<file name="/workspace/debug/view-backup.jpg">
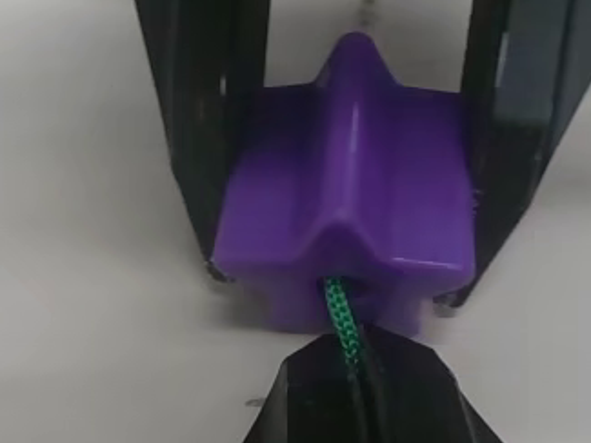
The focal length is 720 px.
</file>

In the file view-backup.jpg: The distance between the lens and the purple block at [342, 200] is 0.08 meters.
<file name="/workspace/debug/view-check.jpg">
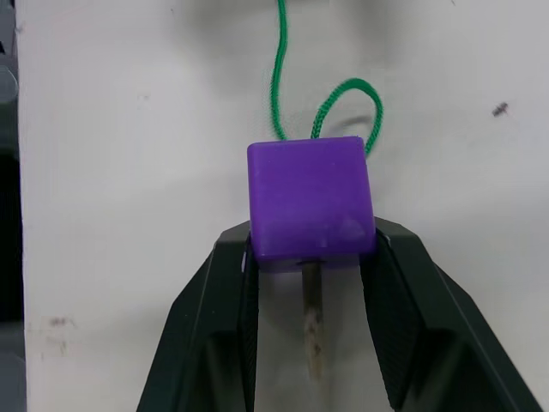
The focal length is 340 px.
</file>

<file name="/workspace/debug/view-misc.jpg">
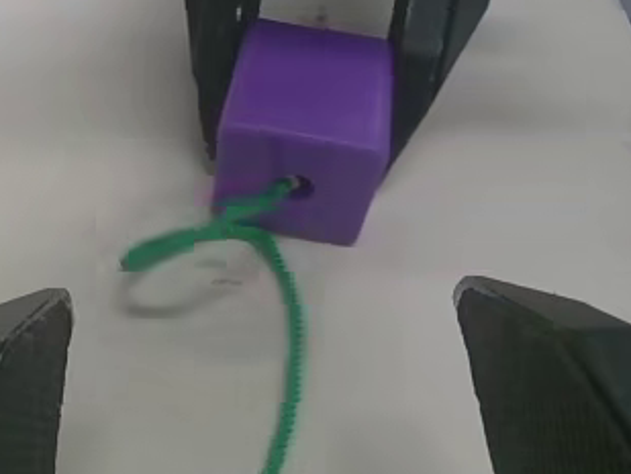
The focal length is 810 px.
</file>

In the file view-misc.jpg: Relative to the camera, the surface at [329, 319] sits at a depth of 0.15 meters.
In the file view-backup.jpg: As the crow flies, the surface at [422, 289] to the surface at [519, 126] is 0.02 meters.
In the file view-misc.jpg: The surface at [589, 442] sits 0.07 meters from the camera.
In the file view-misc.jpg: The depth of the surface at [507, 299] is 0.09 meters.
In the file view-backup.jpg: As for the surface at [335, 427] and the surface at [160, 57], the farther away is the surface at [160, 57].
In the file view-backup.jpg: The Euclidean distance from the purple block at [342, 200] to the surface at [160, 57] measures 0.03 meters.
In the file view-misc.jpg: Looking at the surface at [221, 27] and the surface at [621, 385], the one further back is the surface at [221, 27].
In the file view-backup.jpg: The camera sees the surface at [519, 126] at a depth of 0.09 meters.
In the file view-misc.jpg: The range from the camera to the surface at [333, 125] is 0.14 meters.
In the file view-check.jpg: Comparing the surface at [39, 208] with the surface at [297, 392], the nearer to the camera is the surface at [297, 392].
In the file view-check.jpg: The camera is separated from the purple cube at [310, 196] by 0.08 meters.
